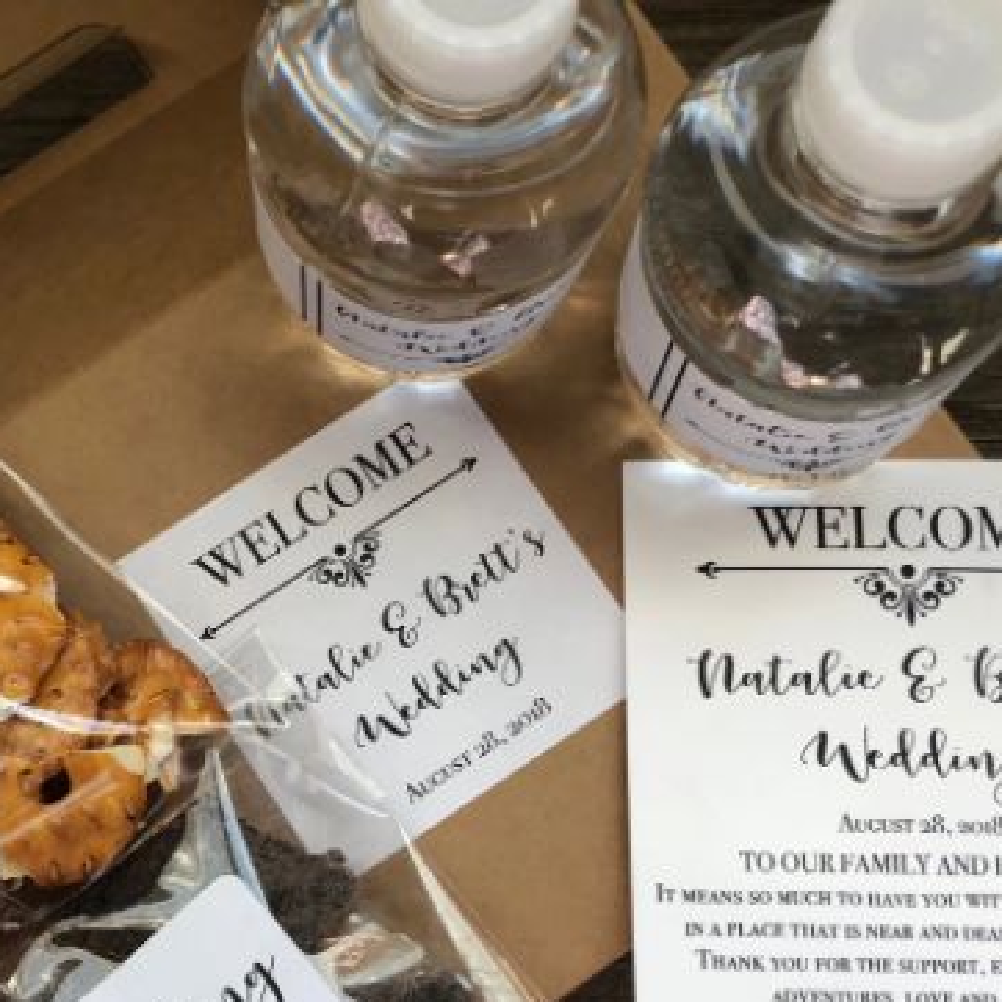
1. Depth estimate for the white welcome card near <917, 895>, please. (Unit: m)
Maybe 0.469 m.
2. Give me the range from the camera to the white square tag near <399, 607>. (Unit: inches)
Close to 18.7 in.
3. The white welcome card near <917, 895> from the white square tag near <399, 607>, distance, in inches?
About 4.3 in apart.
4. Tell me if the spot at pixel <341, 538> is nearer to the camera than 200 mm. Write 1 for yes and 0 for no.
0
